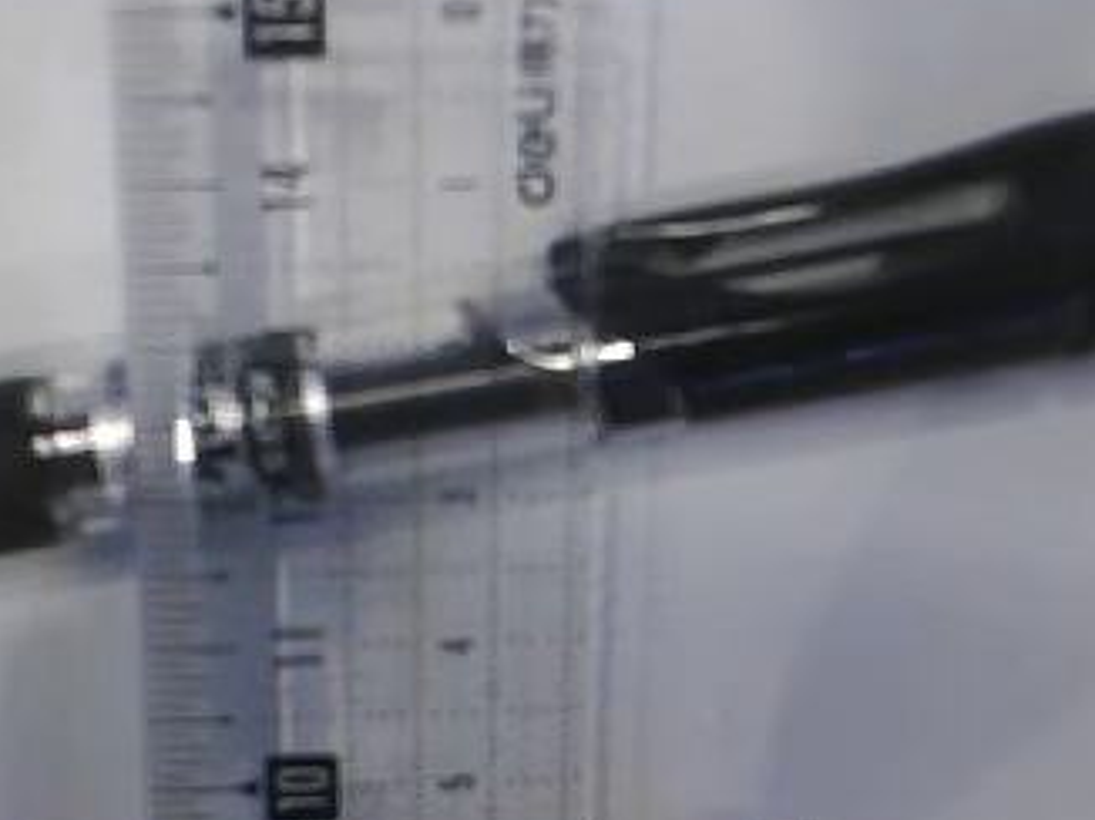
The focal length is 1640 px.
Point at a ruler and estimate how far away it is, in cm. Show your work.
Position in the image: (387, 82)
Edges: (146, 638), (599, 638)
Span in the image = 599 - 146 = 453 px
True span ≈ 3.3 cm
Distance = focal length * true span / span in the image = 1640 * 3.3 / 453 = 11.9 cm
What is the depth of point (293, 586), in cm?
11.3
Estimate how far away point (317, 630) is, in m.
0.115
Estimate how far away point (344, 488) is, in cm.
11.2
